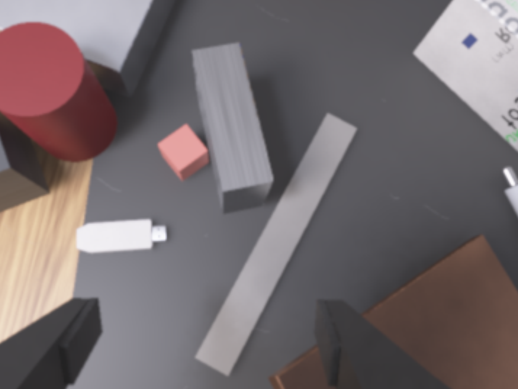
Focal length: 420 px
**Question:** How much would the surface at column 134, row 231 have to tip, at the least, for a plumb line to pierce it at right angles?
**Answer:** 0 degrees

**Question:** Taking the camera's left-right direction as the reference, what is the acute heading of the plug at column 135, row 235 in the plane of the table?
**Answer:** 5 degrees

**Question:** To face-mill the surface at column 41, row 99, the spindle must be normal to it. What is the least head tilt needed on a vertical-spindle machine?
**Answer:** 0 degrees

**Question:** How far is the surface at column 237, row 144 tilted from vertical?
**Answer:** 90 degrees

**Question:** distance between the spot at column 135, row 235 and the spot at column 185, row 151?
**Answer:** 4.9 centimetres

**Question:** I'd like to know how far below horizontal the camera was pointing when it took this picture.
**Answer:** 75 degrees

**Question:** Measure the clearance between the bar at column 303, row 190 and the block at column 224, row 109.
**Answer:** 0.7 centimetres

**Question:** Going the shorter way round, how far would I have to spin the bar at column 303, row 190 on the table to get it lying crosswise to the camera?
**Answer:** 62 degrees

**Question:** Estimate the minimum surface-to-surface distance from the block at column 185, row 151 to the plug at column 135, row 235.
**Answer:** 2.6 centimetres

